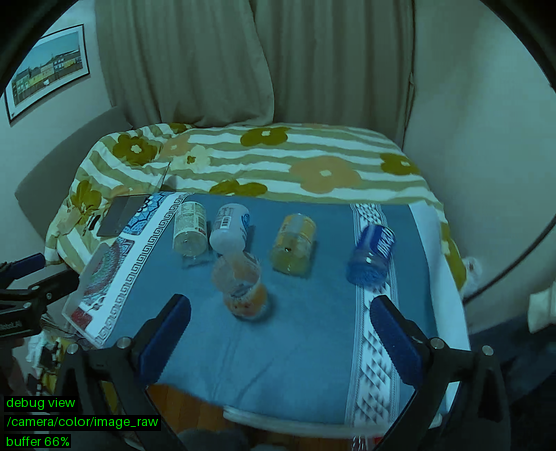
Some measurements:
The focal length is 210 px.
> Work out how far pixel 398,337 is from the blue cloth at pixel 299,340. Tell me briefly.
It comes to 216 mm.
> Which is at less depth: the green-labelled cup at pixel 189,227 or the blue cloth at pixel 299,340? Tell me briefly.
The blue cloth, it seems.
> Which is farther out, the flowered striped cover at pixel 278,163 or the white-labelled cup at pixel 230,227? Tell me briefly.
The farther one is the flowered striped cover.
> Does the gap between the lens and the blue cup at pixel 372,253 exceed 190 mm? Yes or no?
Yes
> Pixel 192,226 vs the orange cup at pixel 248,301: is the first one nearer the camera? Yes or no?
No
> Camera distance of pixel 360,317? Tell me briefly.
Approximately 280 mm.
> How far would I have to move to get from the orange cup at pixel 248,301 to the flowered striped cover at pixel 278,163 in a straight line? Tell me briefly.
I'd say 764 mm.
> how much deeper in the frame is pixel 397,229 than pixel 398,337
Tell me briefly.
About 311 mm further away.
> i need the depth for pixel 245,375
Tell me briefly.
The camera is 235 mm from pixel 245,375.
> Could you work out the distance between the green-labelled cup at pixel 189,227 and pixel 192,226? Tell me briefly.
That's roughly 6 mm.
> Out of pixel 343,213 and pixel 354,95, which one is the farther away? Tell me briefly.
Probably pixel 354,95.
